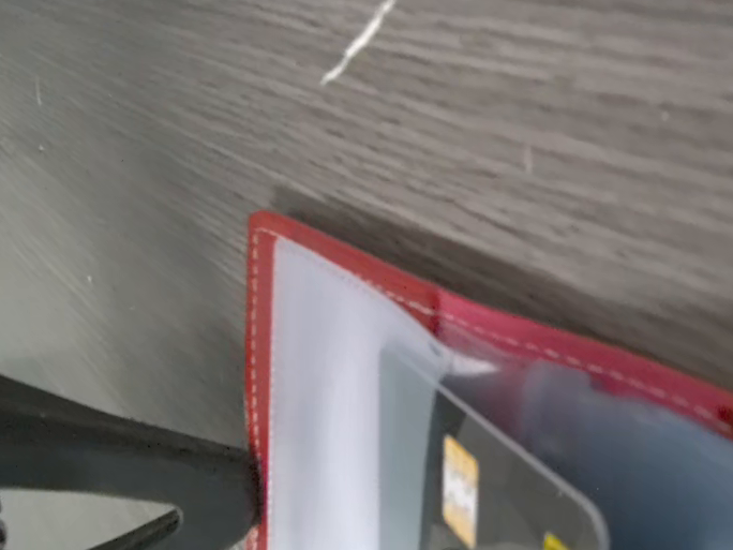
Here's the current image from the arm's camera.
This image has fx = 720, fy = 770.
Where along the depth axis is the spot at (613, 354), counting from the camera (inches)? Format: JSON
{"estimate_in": 3.3}

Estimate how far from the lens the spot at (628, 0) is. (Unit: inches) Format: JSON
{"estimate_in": 3.0}

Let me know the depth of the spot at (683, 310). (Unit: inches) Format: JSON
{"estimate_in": 3.0}

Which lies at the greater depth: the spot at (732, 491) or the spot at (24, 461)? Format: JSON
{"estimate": "spot at (24, 461)"}

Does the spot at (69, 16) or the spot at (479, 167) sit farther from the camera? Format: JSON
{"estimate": "spot at (69, 16)"}

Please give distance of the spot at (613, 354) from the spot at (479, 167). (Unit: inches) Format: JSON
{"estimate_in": 1.2}

